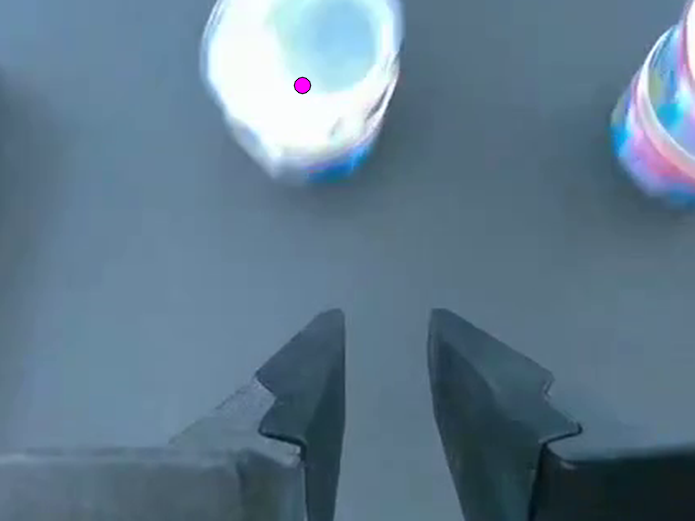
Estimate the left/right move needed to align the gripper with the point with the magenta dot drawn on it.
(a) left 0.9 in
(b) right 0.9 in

(a) left 0.9 in

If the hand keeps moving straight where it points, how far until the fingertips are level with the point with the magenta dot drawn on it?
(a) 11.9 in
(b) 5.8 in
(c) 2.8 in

(b) 5.8 in

